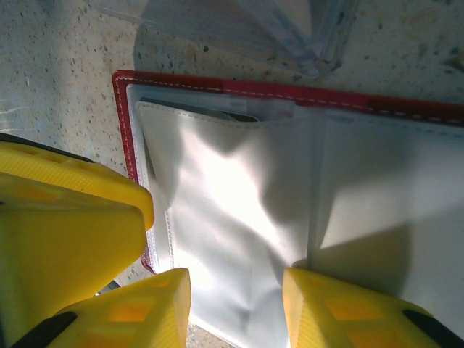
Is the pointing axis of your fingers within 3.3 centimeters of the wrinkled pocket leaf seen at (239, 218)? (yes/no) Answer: yes
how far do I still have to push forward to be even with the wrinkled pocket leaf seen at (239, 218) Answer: roughly 1.0 centimeters
